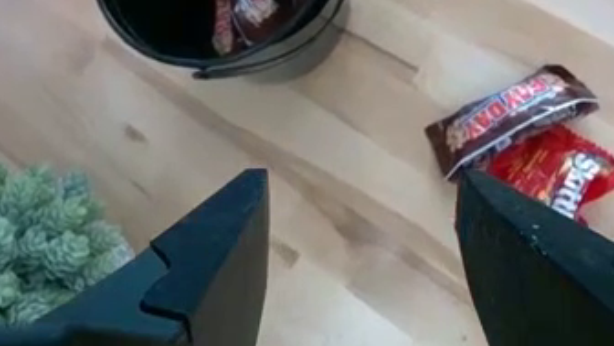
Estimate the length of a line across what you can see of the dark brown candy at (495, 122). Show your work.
Real size ≈ 9.6 cm
Opposite edges: (435, 151), (582, 82)
Apparent size = √((582 − 435)² + (151 − 82)²) = 162 px
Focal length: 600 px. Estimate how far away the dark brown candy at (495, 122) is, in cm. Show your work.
Distance from the camera = focal length × real size ÷ apparent size = 600 × 9.6 ÷ 162 = 35.6 cm
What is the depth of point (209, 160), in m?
0.418
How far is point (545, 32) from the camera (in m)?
0.379
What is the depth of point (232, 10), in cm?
38.0
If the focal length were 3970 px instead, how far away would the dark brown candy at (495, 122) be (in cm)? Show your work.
Distance from the camera = focal length × real size ÷ apparent size = 3970 × 9.6 ÷ 162 = 235.3 cm
